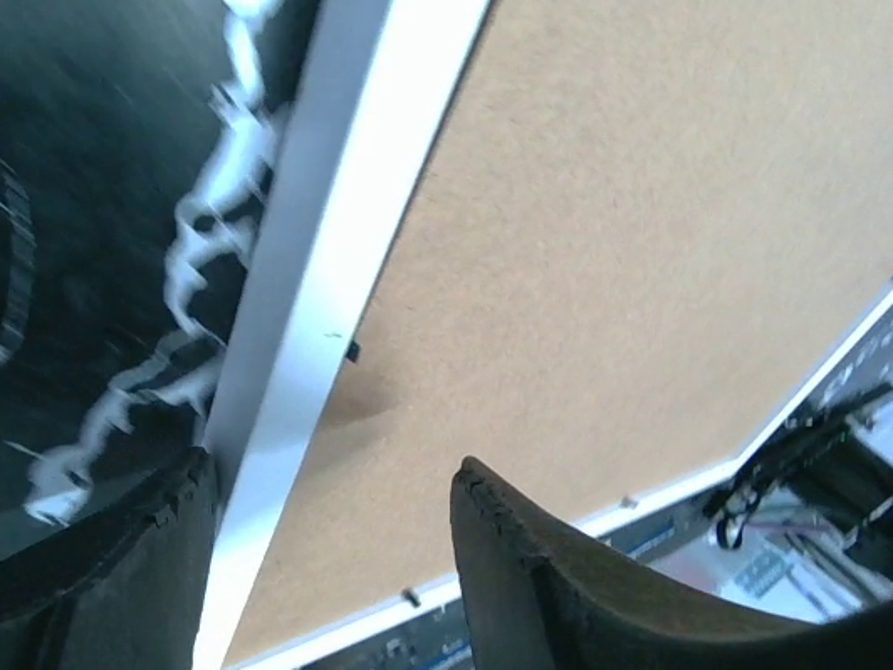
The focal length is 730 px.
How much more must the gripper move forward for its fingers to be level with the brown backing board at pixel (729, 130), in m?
0.067

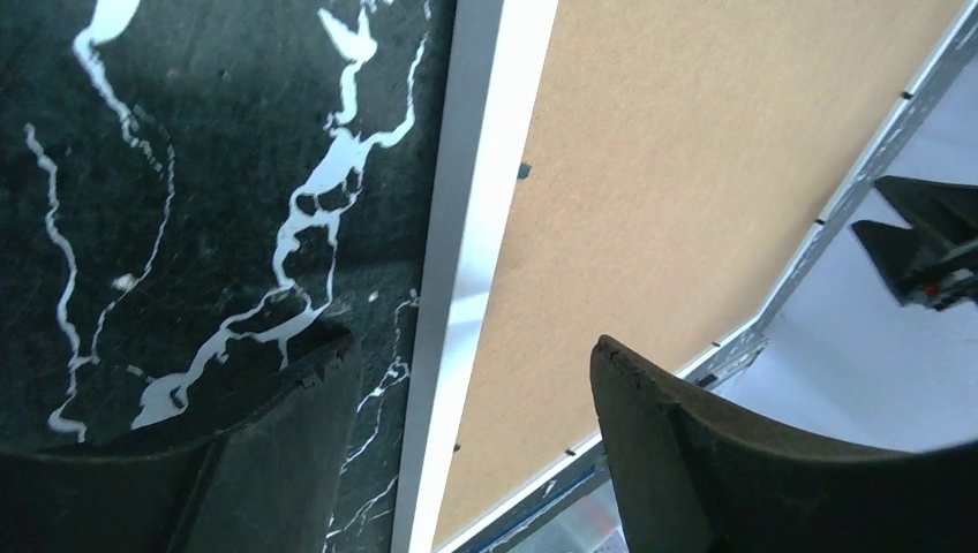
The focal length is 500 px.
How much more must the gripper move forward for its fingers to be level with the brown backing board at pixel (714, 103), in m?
0.098

